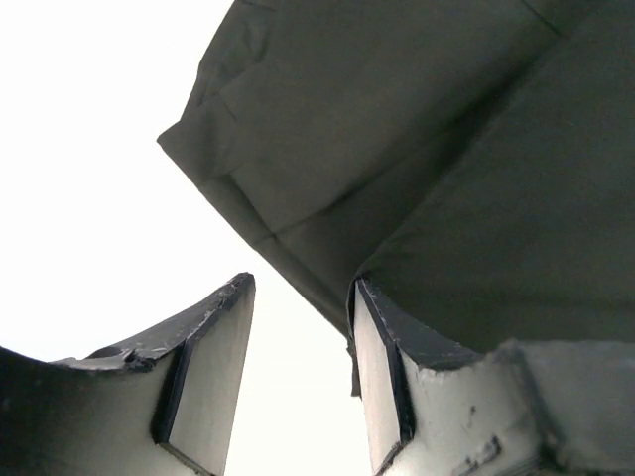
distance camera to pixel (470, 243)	7.0 inches
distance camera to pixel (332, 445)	8.9 inches
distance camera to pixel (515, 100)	6.8 inches
